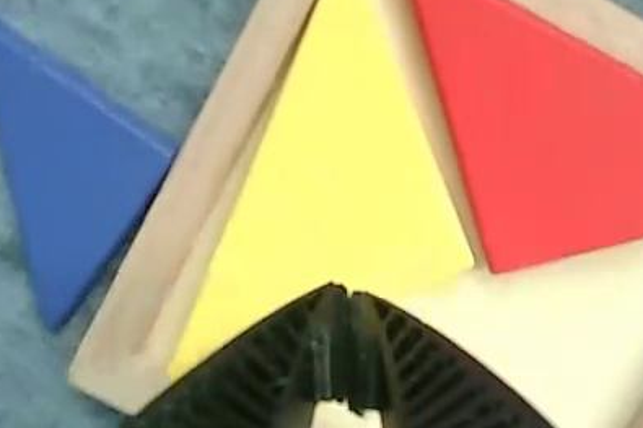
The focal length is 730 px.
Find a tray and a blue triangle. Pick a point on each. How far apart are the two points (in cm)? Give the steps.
Tray: pixel (218, 127), depth: about 14.4 cm
Blue triangle: pixel (54, 153), depth: about 14.4 cm
Offset in the image plane: about 3.2 cm
Depth offset = 14.4 - 14.4 = 0.0 cm
Distance = sqrt(offset in the image plane^2 + depth offset^2) = sqrt(3.2^2 + 0.0^2) = 3.2 cm
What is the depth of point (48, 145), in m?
0.143
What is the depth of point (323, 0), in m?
0.140
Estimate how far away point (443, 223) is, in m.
0.144
